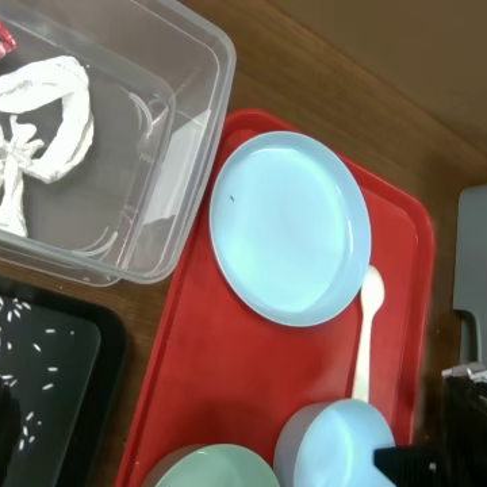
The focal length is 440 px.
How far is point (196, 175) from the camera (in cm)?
28.2
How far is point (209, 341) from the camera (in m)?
0.374
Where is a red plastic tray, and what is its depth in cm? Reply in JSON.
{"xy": [242, 369], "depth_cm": 38.5}
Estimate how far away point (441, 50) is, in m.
0.471
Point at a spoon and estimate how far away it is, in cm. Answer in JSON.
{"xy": [371, 288], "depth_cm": 46.1}
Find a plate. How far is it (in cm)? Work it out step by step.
Location: (290, 221)
Opposite edges: (290, 131), (290, 325)
Size in the image = 325 − 131 = 194 px
Real size ≈ 18.7 cm
Depth = focal length × real size / size in the image = 440 × 18.7 / 194 = 42.4 cm
